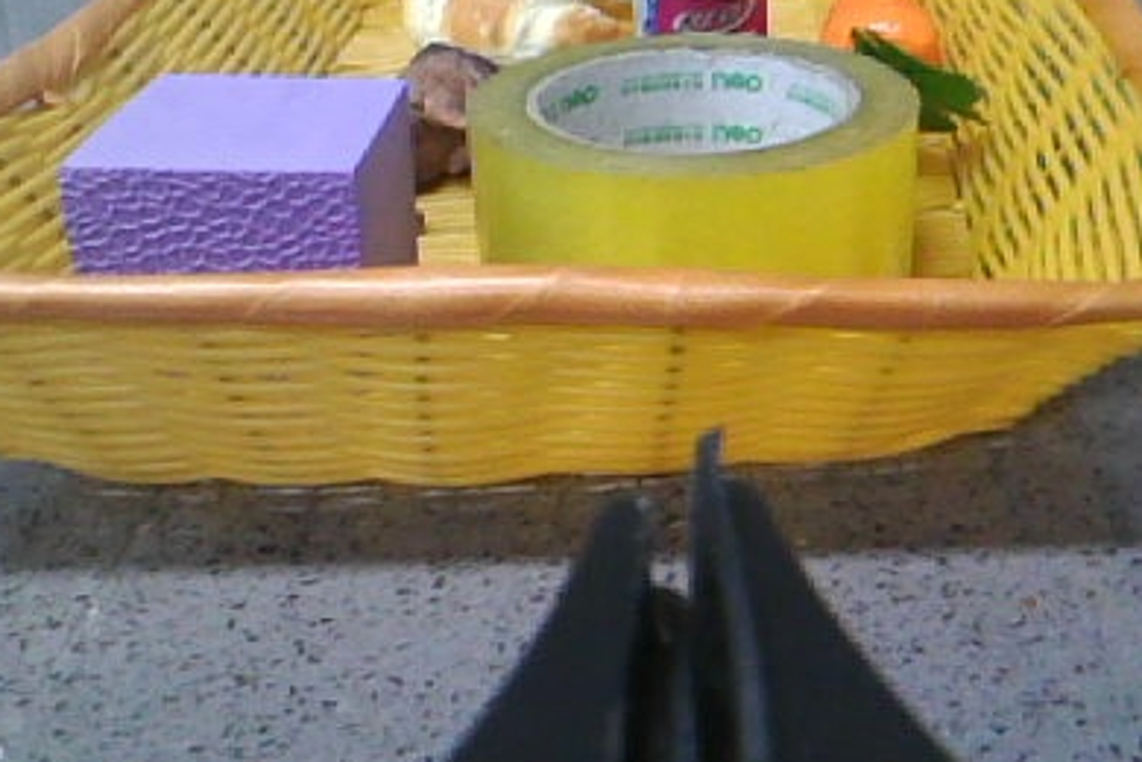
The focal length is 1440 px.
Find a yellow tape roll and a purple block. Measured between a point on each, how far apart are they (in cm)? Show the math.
Yellow tape roll: pixel (727, 168), depth ≈ 30.7 cm
Purple block: pixel (212, 171), depth ≈ 29.8 cm
Difference across the image ≈ 10.7 cm
Depth difference = 30.7 - 29.8 = 0.9 cm
Straight-line distance = √(difference across the image² + depth difference²) = √(10.7² + 0.9²) = 10.7 cm
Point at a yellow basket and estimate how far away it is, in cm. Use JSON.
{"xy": [180, 376], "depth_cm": 27.6}
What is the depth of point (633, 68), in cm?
38.8
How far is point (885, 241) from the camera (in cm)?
32.8
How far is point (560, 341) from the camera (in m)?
0.258
